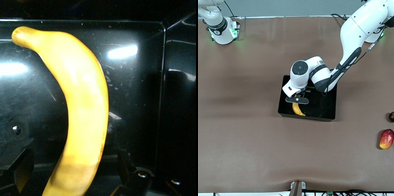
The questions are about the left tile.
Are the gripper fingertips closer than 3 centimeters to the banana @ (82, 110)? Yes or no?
no
